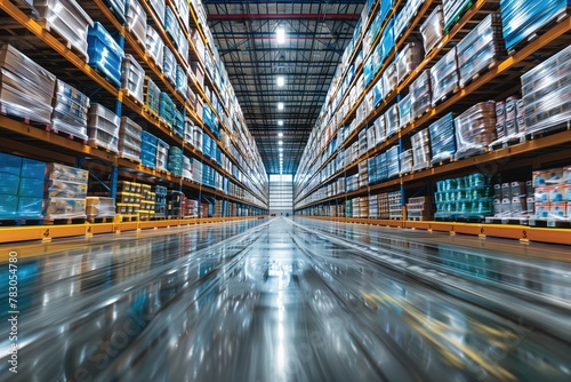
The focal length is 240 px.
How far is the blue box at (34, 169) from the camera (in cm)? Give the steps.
Edges: (21, 168), (45, 168)
Physical size ≈ 24.9 cm
Size in pixels = 45 - 21 = 24 px
Depth = focal length · physical size / size in pixels = 240 · 24.9 / 24 = 249.0 cm
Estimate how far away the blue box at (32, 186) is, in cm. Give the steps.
Edges: (19, 187), (43, 187)
Physical size ≈ 24.8 cm
Size in pixels = 43 - 19 = 24 px
Depth = focal length · physical size / size in pixels = 240 · 24.8 / 24 = 248.0 cm
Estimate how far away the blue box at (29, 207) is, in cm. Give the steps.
Edges: (17, 207), (42, 207)
Physical size ≈ 24.8 cm
Size in pixels = 42 - 17 = 25 px
Depth = focal length · physical size / size in pixels = 240 · 24.8 / 25 = 238.1 cm
